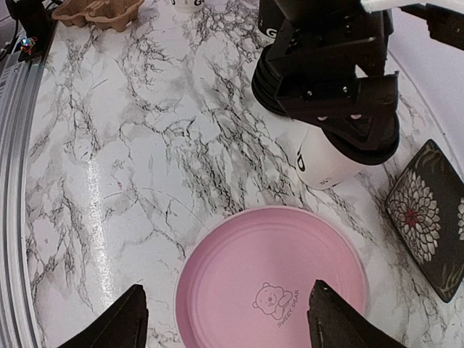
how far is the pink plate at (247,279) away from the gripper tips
16.1 centimetres
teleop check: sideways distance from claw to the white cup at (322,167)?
right by 9.6 centimetres
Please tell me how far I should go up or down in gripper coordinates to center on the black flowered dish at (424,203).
down by 7.8 centimetres
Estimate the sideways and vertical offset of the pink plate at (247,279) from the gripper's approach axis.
right by 2.2 centimetres, down by 11.8 centimetres
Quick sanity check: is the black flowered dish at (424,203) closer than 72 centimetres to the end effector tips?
yes
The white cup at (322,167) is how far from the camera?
23.7 centimetres
